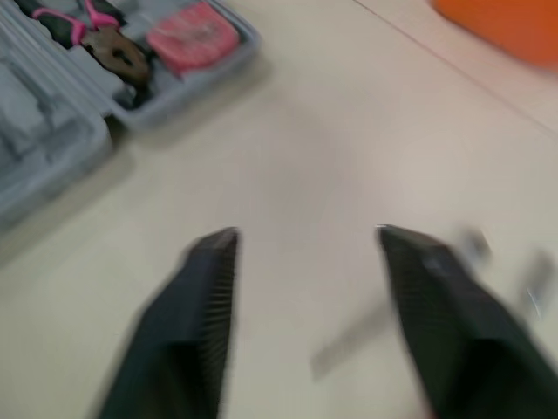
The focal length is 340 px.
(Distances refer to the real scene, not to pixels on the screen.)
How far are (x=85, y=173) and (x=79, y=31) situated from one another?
11.4cm

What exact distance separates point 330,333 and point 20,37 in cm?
29.6

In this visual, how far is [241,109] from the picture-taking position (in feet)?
0.784

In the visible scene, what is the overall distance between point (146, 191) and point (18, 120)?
10.1 cm

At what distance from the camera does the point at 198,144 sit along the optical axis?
0.224 m

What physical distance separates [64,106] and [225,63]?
11.3 centimetres

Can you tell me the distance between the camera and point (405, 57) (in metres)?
0.273

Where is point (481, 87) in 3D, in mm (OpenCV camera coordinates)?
(157, -96, 264)

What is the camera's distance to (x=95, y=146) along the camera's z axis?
0.209 metres

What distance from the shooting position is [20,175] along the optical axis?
0.200 metres

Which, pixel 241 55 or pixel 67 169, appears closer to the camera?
pixel 67 169

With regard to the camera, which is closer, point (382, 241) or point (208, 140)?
point (382, 241)

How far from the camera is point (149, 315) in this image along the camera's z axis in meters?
0.064

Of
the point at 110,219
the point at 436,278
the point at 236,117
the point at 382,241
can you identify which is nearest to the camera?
the point at 436,278

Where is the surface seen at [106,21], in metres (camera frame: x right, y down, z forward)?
(-0.128, -0.139, 0.249)

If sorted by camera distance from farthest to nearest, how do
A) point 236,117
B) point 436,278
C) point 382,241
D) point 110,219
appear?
point 236,117, point 110,219, point 382,241, point 436,278

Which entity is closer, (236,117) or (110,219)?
(110,219)

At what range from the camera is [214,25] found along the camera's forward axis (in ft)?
0.822

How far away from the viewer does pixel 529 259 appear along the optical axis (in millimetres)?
204

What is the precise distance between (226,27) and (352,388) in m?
0.250

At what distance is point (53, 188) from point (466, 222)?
25.1 cm

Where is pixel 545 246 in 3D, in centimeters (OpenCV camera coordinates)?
(16.4, 2.2, 20.9)

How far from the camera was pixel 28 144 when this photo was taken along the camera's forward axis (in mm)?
213
